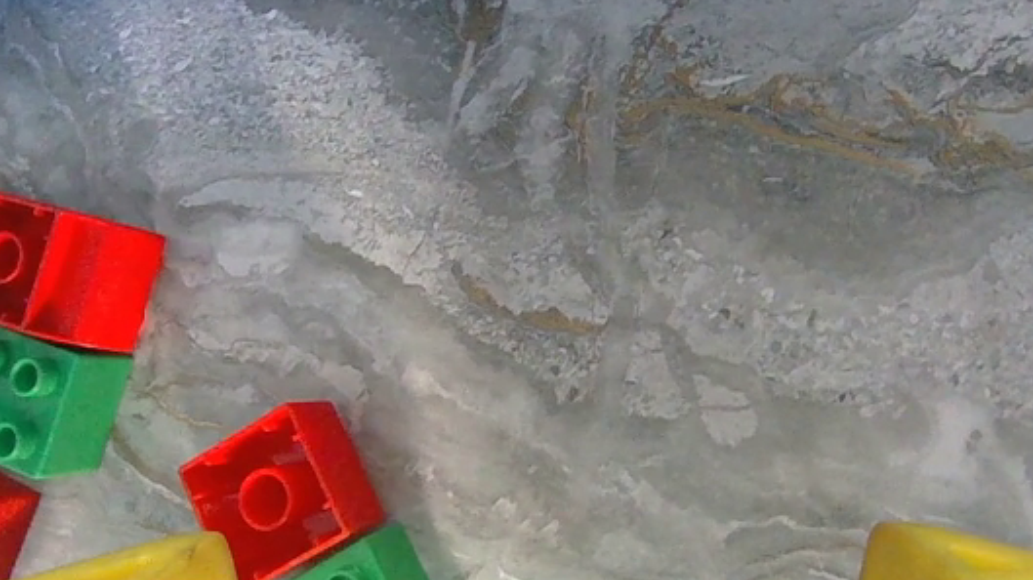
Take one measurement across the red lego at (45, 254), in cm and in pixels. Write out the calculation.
Physical span ≈ 3.1 cm
Edges: (25, 332), (58, 208)
Span in pixels = sqrt((58 - 25)^2 + (332 - 208)^2) = 128 px
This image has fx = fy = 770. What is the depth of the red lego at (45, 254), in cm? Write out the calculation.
Distance from the camera = focal length * physical span / span in pixels = 770 * 3.1 / 128 = 18.6 cm
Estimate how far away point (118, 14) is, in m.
0.22
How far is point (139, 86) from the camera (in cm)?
21.4
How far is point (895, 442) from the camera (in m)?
0.16
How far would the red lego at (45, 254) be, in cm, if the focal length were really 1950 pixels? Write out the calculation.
Distance from the camera = focal length * physical span / span in pixels = 1950 * 3.1 / 128 = 47.2 cm
